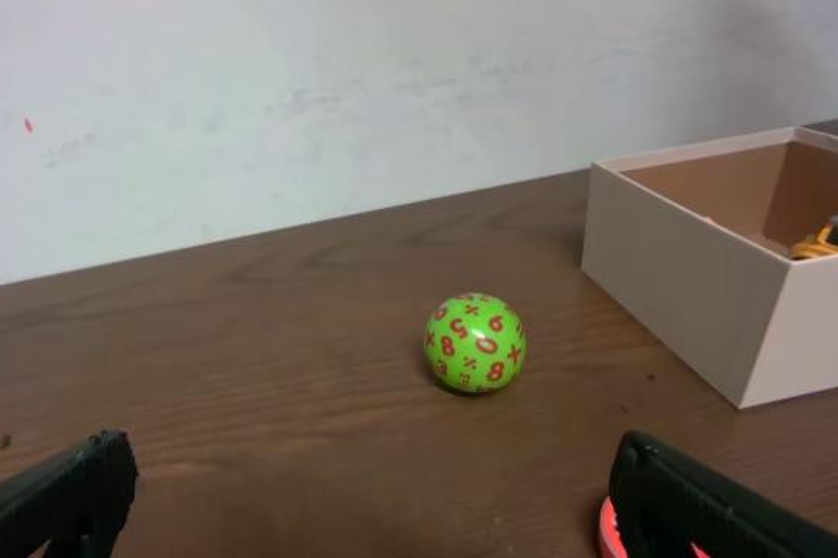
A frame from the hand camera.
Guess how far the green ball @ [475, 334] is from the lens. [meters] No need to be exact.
0.31 m or so.
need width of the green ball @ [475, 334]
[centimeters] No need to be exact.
It's about 6 cm across.
